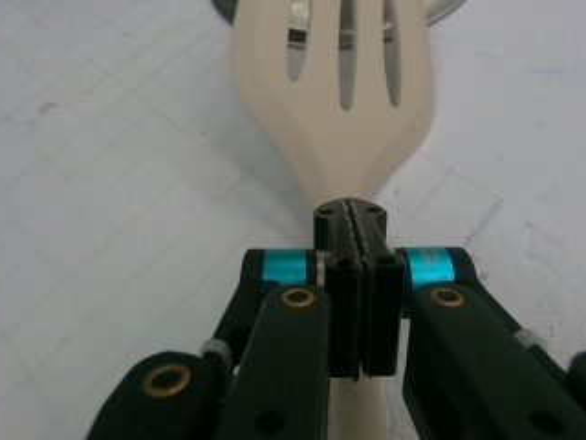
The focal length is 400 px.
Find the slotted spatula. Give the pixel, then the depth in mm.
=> (348, 120), 123 mm
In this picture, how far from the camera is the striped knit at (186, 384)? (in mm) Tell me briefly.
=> I'd need a view that shows the striped knit, and this one doesn't.
